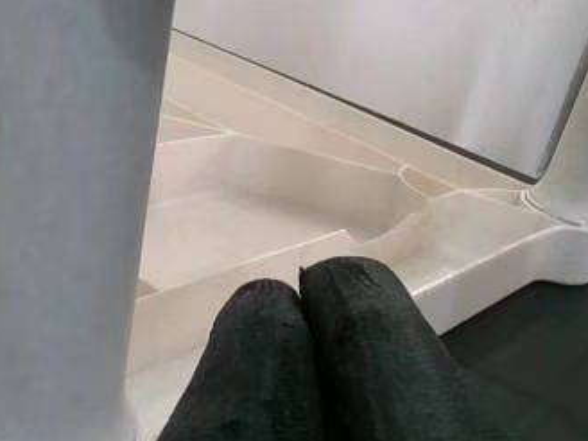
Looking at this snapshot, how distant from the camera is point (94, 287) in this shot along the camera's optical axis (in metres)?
0.128

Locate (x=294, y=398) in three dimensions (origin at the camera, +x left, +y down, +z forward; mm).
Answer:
(0, 17, 68)

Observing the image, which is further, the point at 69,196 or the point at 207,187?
the point at 207,187

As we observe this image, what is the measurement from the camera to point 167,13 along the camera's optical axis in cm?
11.6

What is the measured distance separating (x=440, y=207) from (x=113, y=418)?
24.3cm

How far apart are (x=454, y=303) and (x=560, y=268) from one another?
10.4 cm

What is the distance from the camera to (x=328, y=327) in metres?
0.078

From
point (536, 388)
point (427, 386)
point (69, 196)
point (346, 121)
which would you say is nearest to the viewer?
point (427, 386)

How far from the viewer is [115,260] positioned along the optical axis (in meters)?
0.129

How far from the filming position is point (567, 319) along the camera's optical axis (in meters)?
0.356

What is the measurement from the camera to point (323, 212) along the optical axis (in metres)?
0.373

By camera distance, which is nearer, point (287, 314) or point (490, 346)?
point (287, 314)

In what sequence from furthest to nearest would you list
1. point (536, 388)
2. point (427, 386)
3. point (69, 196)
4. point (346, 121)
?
point (346, 121) > point (536, 388) > point (69, 196) > point (427, 386)

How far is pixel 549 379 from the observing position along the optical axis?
30.8cm

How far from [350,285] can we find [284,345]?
12 millimetres

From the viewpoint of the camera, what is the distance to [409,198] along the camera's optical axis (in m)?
0.362

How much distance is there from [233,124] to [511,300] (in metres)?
0.180

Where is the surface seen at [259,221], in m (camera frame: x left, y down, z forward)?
(0.017, 0.001, 0.354)

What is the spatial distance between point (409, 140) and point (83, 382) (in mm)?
298

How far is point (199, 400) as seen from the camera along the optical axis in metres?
0.070

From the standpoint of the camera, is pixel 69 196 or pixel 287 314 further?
pixel 69 196

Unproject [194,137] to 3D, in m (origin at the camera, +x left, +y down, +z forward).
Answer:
(0.051, -0.042, 0.368)
